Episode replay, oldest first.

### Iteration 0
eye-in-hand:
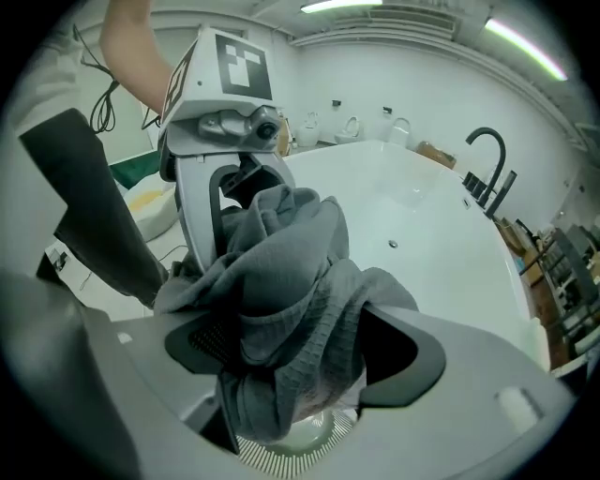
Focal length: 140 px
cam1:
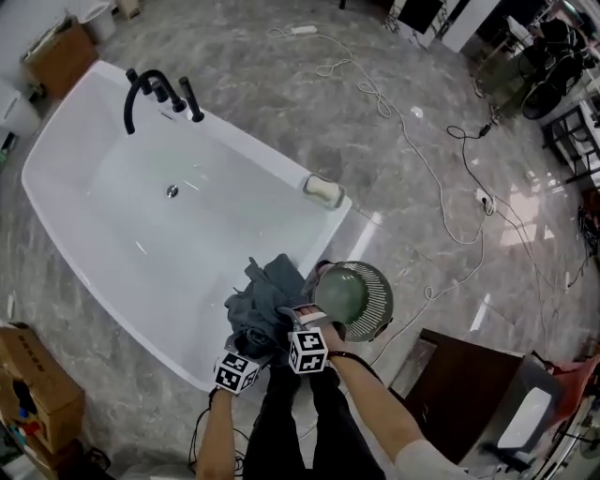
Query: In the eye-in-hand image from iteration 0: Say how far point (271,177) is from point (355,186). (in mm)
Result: 844mm

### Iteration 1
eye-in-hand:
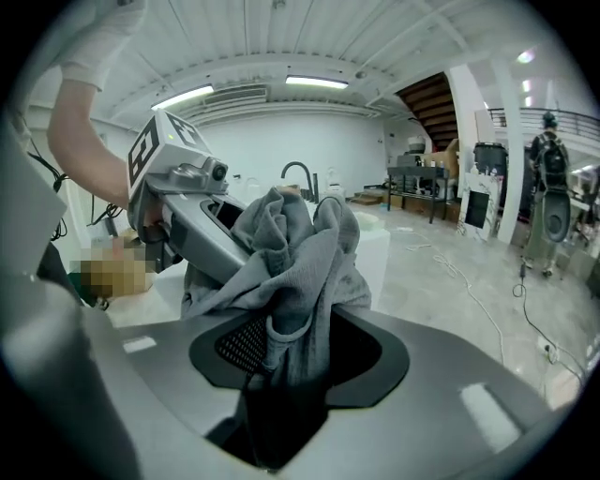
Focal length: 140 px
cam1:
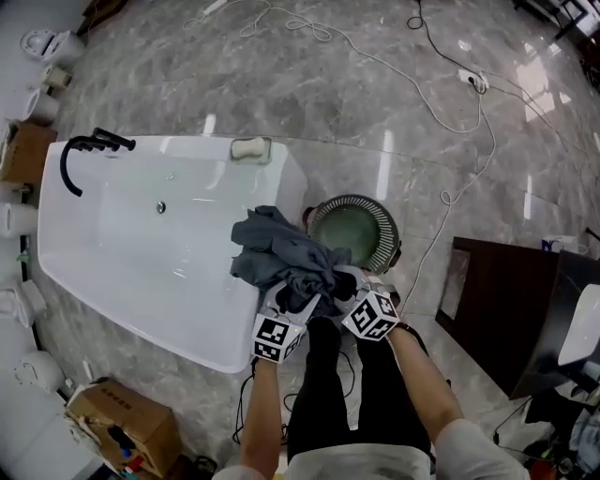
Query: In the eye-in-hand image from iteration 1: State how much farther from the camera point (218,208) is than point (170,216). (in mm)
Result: 62mm
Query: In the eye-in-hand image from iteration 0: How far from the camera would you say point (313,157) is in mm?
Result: 477mm
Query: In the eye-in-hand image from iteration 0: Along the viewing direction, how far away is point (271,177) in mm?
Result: 147mm
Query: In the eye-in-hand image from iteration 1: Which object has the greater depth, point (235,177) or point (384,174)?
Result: point (384,174)
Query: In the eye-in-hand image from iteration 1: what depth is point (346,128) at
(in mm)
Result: 3166mm
